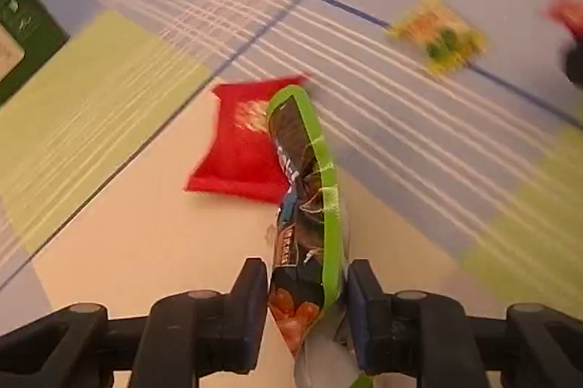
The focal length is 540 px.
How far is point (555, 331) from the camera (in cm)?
8.5
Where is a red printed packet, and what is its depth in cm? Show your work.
Location: (242, 164)
Opposite edges: (235, 195), (252, 82)
Span in the image = √((252 − 235)² + (195 − 82)²) = 114 px
Physical span ≈ 5.1 cm
Depth = focal length × physical span ÷ span in the image = 540 × 5.1 ÷ 114 = 24.2 cm
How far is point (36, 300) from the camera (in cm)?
24.1
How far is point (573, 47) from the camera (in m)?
0.162
